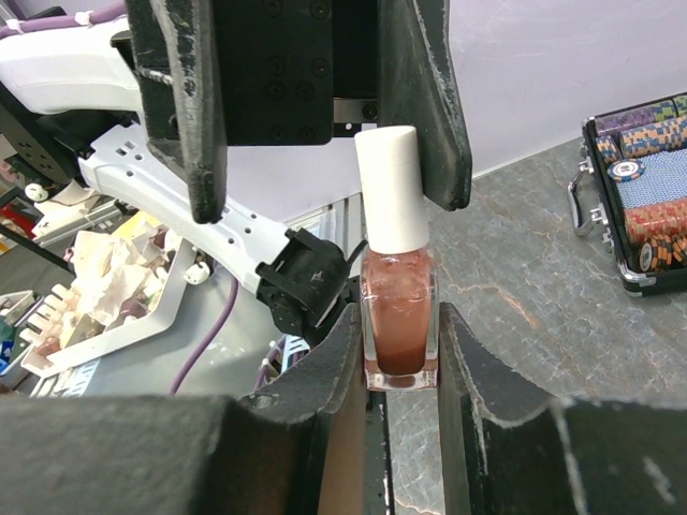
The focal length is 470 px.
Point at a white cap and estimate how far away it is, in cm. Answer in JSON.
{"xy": [388, 144], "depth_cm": 11.1}
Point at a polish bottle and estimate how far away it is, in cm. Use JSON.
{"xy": [397, 278], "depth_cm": 11.6}
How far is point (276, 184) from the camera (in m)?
0.762
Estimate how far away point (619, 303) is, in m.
0.450
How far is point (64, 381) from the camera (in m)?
0.713
